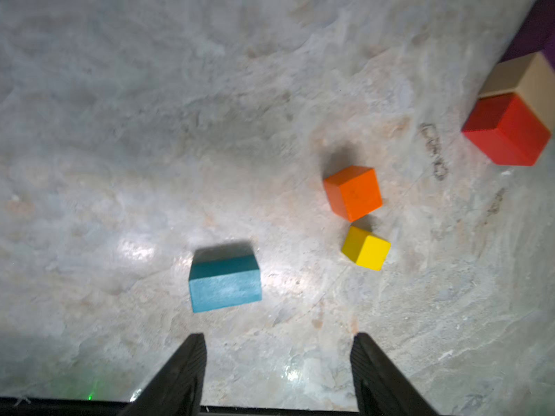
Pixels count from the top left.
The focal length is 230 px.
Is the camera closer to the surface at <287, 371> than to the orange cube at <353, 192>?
No.
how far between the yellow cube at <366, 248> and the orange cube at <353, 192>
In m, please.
0.047 m.
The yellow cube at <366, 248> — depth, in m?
0.185 m.
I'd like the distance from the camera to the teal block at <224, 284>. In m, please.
0.164 m.
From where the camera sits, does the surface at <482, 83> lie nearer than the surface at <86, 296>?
No.
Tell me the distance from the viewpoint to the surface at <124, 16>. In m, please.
0.139 m.
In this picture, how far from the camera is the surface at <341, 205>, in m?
0.176 m.
